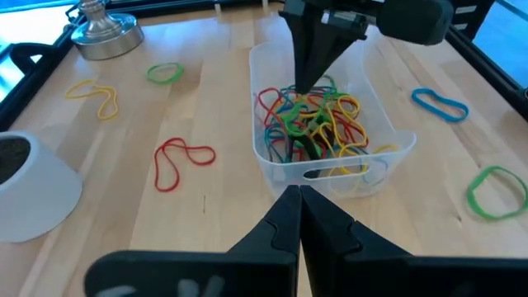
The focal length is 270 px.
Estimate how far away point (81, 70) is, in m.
0.492
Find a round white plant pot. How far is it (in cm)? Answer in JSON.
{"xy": [41, 190], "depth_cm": 26.2}
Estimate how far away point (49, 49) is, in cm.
50.8
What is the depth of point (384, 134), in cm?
33.0
